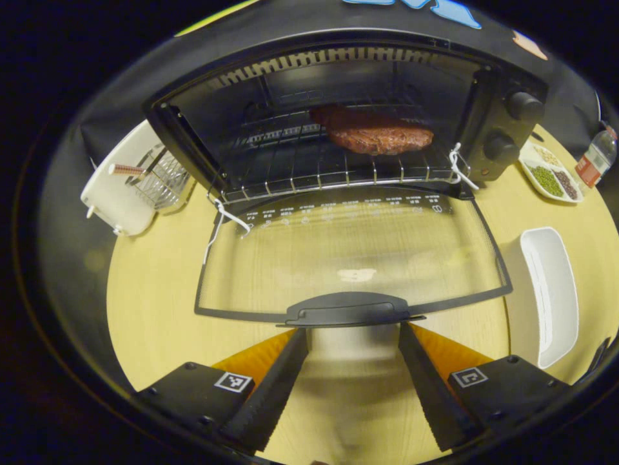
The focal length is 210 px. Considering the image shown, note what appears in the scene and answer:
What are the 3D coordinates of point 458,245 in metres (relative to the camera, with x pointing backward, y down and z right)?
(-0.153, 0.013, 0.136)

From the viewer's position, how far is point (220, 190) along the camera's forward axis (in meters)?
0.206

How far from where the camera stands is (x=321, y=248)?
19.0 centimetres

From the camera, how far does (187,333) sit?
0.183 metres

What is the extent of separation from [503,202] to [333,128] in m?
0.216

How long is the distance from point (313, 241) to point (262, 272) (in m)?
0.060

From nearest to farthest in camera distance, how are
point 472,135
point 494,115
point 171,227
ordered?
point 494,115 < point 472,135 < point 171,227

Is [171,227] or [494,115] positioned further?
[171,227]

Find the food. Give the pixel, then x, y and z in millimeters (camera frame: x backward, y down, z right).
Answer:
(380, 137), at (-149, -91, 56)

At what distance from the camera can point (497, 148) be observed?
0.107 m

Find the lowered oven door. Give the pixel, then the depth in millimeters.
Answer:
(353, 255), 178 millimeters

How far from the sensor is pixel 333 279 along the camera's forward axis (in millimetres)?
172

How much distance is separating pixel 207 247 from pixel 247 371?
18.0 centimetres

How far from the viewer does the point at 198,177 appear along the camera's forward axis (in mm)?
190

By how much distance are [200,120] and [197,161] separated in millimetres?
47

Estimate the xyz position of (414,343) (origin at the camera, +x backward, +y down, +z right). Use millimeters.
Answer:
(-96, 77, 60)

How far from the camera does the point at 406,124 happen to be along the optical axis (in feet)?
0.494

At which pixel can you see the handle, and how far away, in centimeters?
(346, 308), 13.3 centimeters

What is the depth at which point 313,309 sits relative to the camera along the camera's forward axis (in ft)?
0.456

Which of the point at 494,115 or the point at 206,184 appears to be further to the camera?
the point at 206,184
